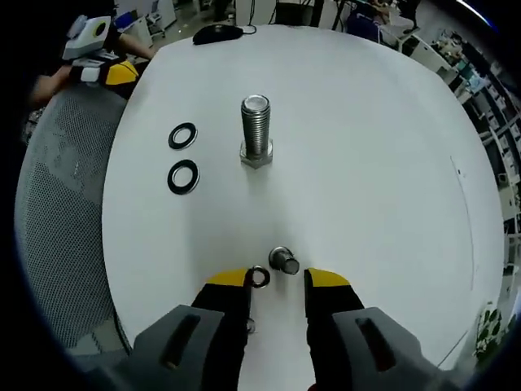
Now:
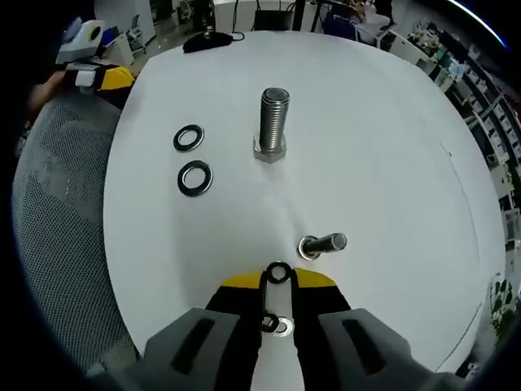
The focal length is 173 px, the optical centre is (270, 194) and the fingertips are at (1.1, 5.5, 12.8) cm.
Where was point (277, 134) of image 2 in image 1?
[260, 142]
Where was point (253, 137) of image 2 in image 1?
[241, 141]
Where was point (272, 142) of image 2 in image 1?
[256, 149]
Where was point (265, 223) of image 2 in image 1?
[244, 227]
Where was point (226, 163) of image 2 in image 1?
[214, 164]
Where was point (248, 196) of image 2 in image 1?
[230, 199]
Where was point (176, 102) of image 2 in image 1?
[176, 98]
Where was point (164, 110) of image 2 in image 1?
[165, 105]
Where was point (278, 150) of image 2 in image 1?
[263, 156]
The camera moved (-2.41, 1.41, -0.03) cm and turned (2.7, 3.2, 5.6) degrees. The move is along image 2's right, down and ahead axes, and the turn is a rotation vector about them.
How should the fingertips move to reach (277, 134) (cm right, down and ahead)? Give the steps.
Match in image 1: (260, 142)
Lens distortion: small
With the camera's turn undone = (260, 142) rotated by (-2.7, -3.2, -5.6) degrees = (246, 152)
Shift in x = 246 − 277 = -31 px
Pixels from centre = 246 − 270 = -24 px
Depth = (focal length × move right − pixels from centre × move ahead) / shift = (173 × (-2.41) − (-24) × (-0.03)) / (-31) = (-416.93 − 0.72) / (-31) = -417.65 / (-31) = 13.5 cm
Right of the camera ≈ 0.5 cm
Down from the camera ≈ -4.9 cm
From the fingertips = (right, down, depth) − fingertips = (0.5, -4.9, 13.5) − (1.1, 5.5, 12.8) = (-0.6, -10.4, 0.7) cm
Between the fingers? no
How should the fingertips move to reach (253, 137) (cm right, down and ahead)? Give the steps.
Match in image 1: (241, 141)
Lens distortion: small
With the camera's turn undone = (241, 141) rotated by (-2.7, -3.2, -5.6) degrees = (227, 153)
Shift in x = 227 − 253 = -26 px
Pixels from centre = 227 − 270 = -43 px
Depth = (focal length × move right − pixels from centre × move ahead) / shift = (173 × (-2.41) − (-43) × (-0.03)) / (-26) = (-416.93 − 1.29) / (-26) = -418.22 / (-26) = 16.1 cm
Right of the camera ≈ -1.7 cm
Down from the camera ≈ -5.6 cm
From the fingertips = (right, down, depth) − fingertips = (-1.7, -5.6, 16.1) − (1.1, 5.5, 12.8) = (-2.8, -11.1, 3.3) cm
Between the fingers? no
